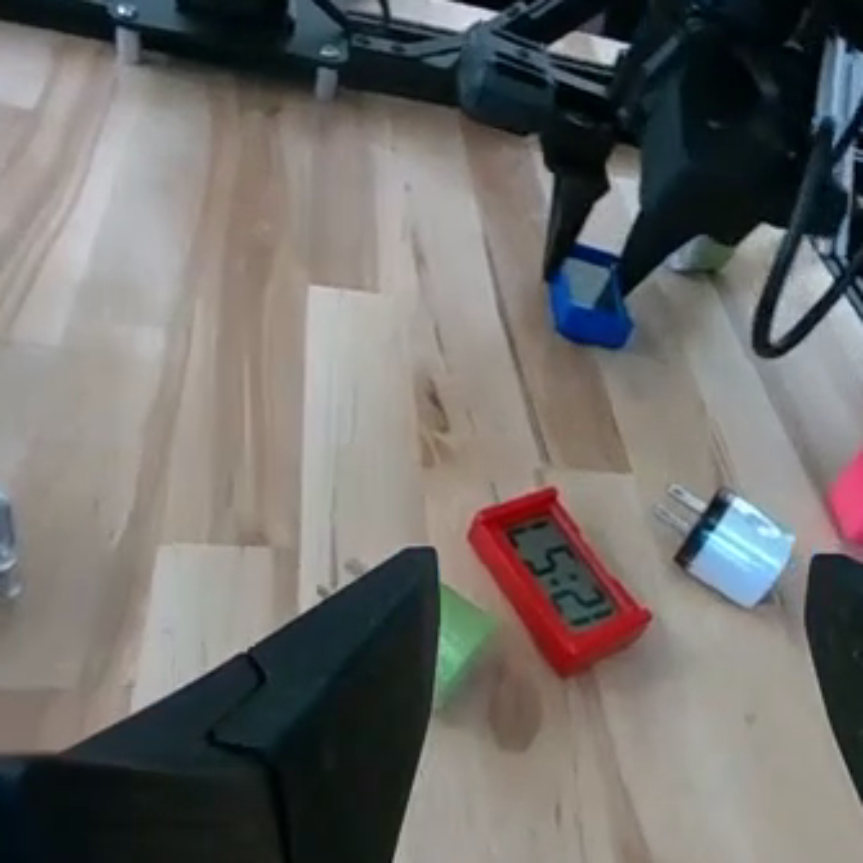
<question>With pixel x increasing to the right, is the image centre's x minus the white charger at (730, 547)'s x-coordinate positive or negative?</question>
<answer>Negative.</answer>
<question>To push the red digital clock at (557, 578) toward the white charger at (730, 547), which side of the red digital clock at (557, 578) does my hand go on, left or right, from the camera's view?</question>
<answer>Left.</answer>
